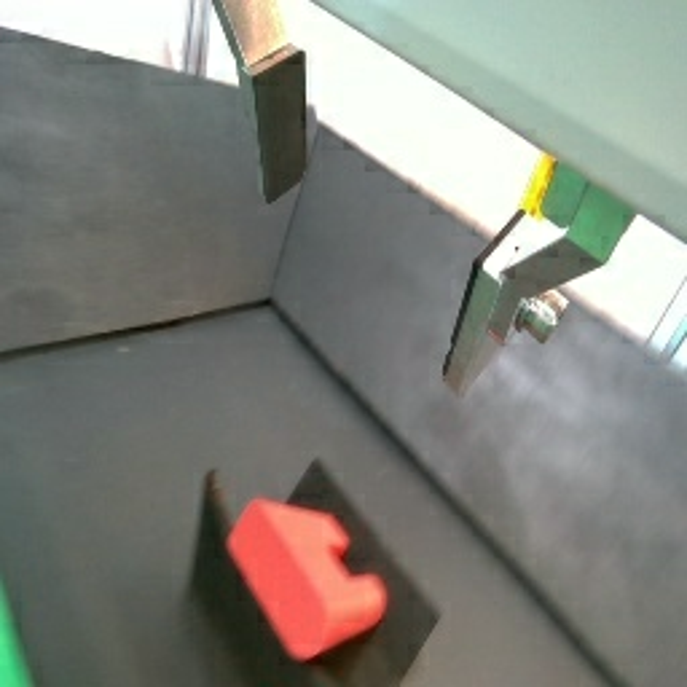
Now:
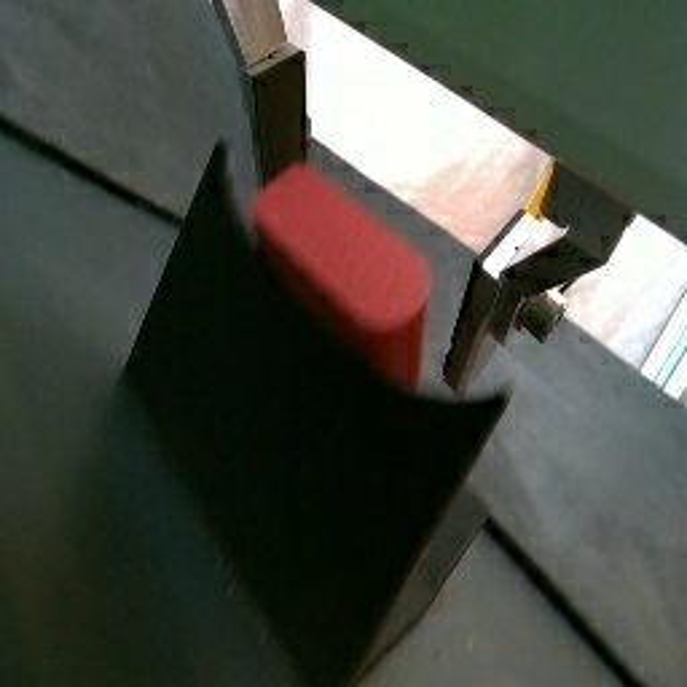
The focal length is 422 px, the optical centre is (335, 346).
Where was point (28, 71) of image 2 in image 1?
[79, 288]
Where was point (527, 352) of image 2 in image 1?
[527, 352]
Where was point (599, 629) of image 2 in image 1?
[573, 617]
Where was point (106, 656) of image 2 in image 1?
out of view
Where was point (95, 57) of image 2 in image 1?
[118, 232]
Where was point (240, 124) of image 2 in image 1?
[246, 180]
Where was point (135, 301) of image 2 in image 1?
[189, 491]
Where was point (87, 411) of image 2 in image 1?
[173, 657]
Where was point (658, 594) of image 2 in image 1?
[629, 582]
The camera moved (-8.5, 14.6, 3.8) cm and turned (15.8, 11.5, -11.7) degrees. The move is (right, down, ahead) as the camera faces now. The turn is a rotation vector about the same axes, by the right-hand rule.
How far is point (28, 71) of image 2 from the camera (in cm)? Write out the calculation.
Same point in image 1: (79, 288)
Lens distortion: small, but non-square pixels can throw off triangulation
Estimated depth ≈ 28.6 cm
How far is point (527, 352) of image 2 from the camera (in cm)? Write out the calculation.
Same point in image 1: (527, 352)
Lens distortion: small
Without the rotation = (527, 352) rotated by (-15.8, -11.5, 11.7) degrees = (423, 498)
Parallax in y = 498 − 352 = 146 px
Pixels from centre = 498 − 346 = 152 px
Depth = (focal length × move down − pixels from centre × move ahead) / parallax = (422 × 14.6 − 152 × 3.8) / 146 = (6161.2 − 577.6) / 146 = 5583.6 / 146 = 38.2 cm
